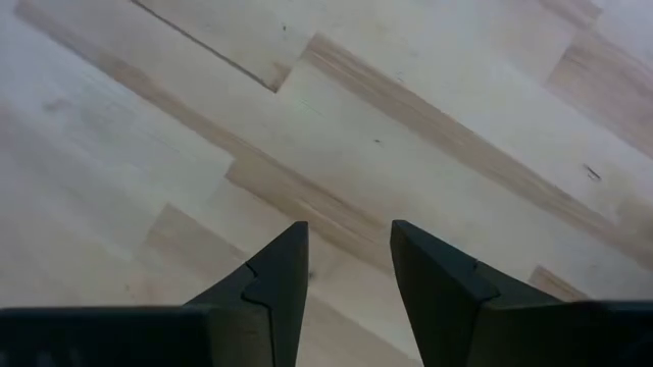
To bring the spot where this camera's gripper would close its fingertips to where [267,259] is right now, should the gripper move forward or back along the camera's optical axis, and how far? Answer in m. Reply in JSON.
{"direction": "back", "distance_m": 0.033}

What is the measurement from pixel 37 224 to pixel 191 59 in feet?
0.435

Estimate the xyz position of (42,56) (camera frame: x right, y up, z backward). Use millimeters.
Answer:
(-163, 73, -190)

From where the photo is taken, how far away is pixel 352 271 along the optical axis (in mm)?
191

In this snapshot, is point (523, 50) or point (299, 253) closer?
point (299, 253)

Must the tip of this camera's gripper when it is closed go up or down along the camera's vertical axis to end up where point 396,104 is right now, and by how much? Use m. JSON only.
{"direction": "up", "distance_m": 0.063}

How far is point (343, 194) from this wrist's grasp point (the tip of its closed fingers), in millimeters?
82

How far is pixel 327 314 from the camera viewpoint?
19.2 cm

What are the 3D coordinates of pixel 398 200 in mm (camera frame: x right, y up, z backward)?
(42, -10, -190)

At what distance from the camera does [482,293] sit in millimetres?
61

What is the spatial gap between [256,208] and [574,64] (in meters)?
0.201

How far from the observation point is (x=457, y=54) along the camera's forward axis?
18.8 centimetres

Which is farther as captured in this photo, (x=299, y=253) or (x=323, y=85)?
(x=323, y=85)

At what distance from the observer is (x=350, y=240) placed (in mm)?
191

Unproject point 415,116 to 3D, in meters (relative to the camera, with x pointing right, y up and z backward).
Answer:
(0.052, 0.038, -0.189)

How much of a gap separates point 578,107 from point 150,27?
9.87 inches

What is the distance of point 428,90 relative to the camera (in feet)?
0.620

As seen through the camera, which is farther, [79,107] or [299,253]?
[79,107]

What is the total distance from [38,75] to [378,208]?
21.1cm

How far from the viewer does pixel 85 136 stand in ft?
0.626

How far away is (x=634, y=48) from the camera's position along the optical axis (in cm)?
18.7

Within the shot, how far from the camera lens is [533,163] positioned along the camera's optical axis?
0.621ft

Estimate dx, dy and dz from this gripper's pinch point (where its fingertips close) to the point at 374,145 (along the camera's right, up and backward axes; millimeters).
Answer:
(18, 40, -81)

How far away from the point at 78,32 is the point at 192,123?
85 mm

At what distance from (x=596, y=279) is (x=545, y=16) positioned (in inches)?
6.09
